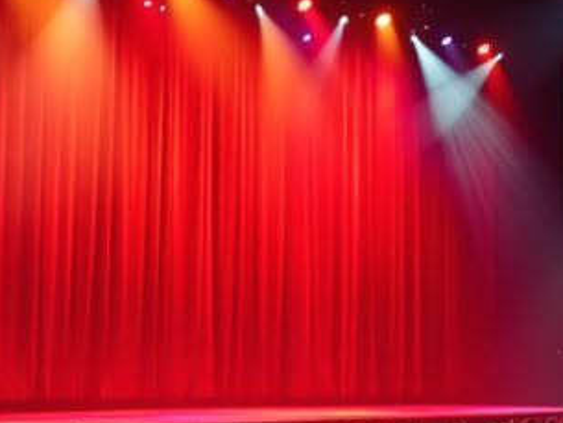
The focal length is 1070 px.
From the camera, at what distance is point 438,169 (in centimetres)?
2179

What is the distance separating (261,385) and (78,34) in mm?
6726

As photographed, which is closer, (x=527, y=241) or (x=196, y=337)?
(x=196, y=337)

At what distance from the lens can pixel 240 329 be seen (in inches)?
759

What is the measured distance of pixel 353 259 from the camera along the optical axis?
811 inches

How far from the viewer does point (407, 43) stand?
21526 millimetres

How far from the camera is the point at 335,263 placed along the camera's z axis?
2046 cm

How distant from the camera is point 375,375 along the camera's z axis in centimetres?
2043

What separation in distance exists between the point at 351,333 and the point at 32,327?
238 inches

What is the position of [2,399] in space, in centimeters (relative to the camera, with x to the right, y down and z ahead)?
(-411, 282, 1654)

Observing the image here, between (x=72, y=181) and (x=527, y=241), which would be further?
(x=527, y=241)

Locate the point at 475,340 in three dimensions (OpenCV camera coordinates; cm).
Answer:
(395, 264, 2159)

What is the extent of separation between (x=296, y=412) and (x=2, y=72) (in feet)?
23.1

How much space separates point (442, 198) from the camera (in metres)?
21.8

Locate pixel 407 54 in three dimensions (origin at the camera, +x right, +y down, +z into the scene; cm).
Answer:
(253, -315, 2158)

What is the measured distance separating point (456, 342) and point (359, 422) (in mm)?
7146

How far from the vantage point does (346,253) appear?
2057 cm

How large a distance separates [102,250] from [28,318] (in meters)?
1.75

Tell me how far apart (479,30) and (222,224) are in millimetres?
6150

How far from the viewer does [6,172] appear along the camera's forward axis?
17555 millimetres

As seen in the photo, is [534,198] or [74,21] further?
[534,198]
